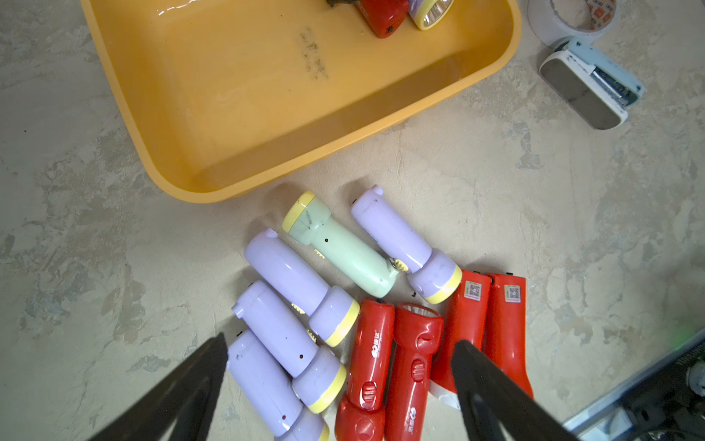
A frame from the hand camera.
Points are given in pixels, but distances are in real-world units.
Now find how far the point at <397, 312> is from the point at <232, 326>.
16.9 cm.
I'd like the distance from the camera to the point at <397, 312>.
23.9 cm.
distance camera the point at <634, 157>
29.2 cm.
The point at <495, 239> or the point at <124, 61>: which one is farther away from the camera?
The point at <495, 239>.
Compute the depth of the point at <127, 288> in camera coordinates.
25.4 cm.
